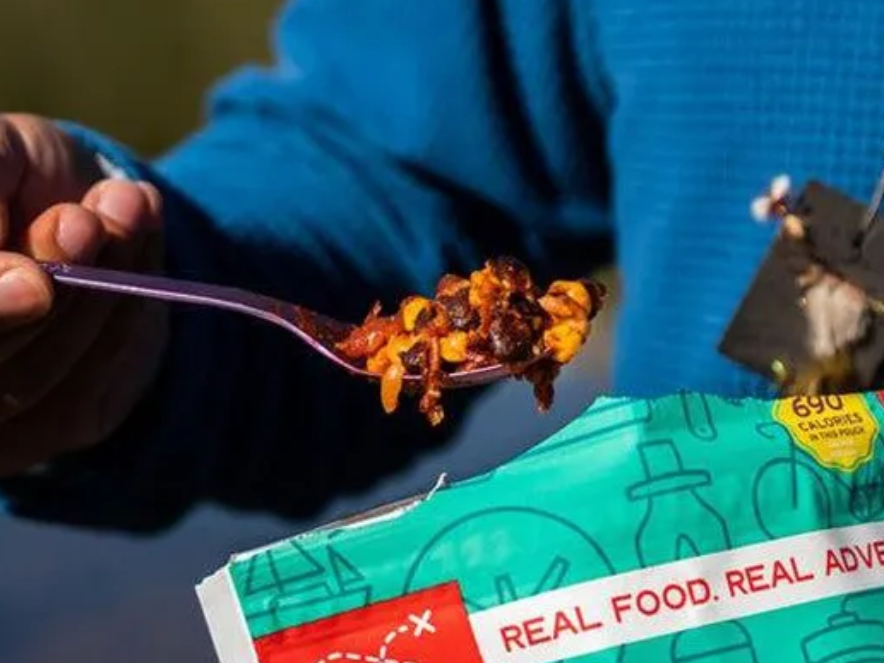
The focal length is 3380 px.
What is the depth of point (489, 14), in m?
0.966
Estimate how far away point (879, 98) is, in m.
0.845
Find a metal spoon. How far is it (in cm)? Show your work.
Location: (264, 312)
Endpoints: (41, 262), (513, 377)
Size in the image = √((513 − 41)² + (377 − 262)²) = 486 px
Actual size ≈ 11.5 cm
Distance from the camera = focal length × actual size ÷ size in the image = 3380 × 11.5 ÷ 486 = 80.0 cm
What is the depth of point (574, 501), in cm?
73.3
